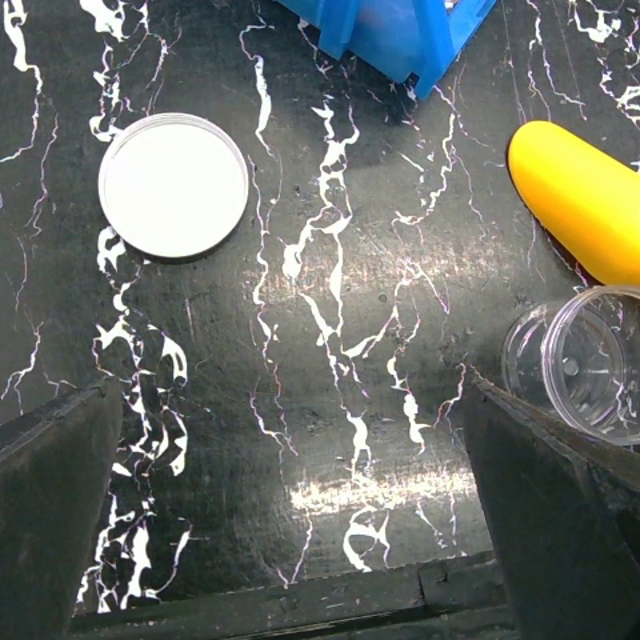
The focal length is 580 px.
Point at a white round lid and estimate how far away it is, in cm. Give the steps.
Location: (174, 180)
Edge pixels: (99, 186), (248, 186)
Size in pixels = 248 - 99 = 149 px
Actual size ≈ 8.6 cm
Depth = focal length × actual size / size in pixels = 580 × 8.6 / 149 = 33.5 cm
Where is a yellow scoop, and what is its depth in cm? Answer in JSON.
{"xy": [602, 207], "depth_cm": 32.8}
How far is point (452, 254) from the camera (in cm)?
35.2
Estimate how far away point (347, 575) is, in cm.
33.8
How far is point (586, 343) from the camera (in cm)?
35.2
